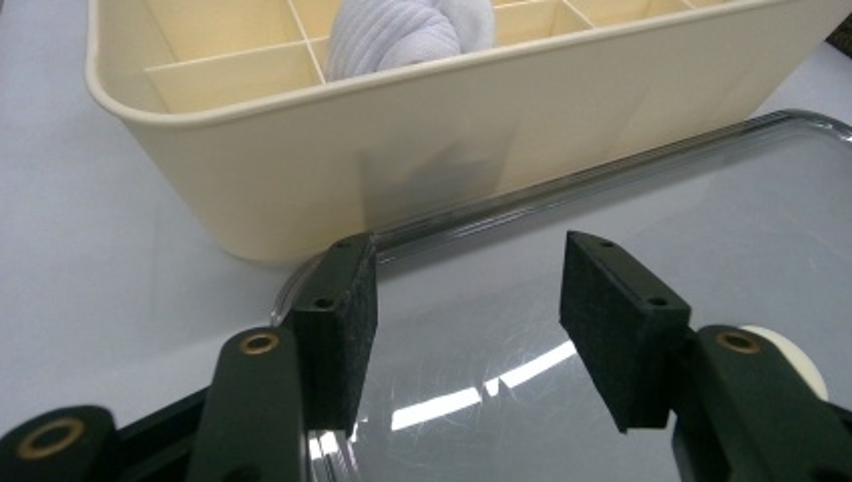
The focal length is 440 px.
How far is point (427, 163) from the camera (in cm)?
14.8
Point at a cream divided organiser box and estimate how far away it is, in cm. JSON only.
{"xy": [302, 159], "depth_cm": 12.4}
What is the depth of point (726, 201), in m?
0.198
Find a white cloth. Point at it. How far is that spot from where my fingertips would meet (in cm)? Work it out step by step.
Where the fingertips would meet: at (463, 270), depth ≈ 11.4 cm
White cloth: at (392, 35), depth ≈ 15.0 cm
Forward = object depth − fingertip depth = 15.0 − 11.4 = 3.6 cm
Right of the fingertips ≈ -2.1 cm
Down from the fingertips ≈ -7.8 cm
Total distance = √(forward² + right² + down²) = √(3.6² + (-2.1)² + (-7.8)²) = 8.8 cm
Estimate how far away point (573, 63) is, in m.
0.135
